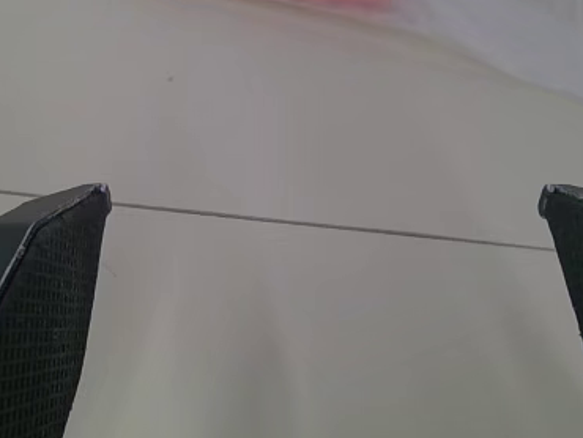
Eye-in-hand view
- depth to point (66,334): 79 mm.
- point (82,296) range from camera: 86 mm.
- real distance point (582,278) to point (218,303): 134 mm.
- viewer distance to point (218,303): 210 mm.
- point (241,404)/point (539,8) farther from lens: Point (539,8).
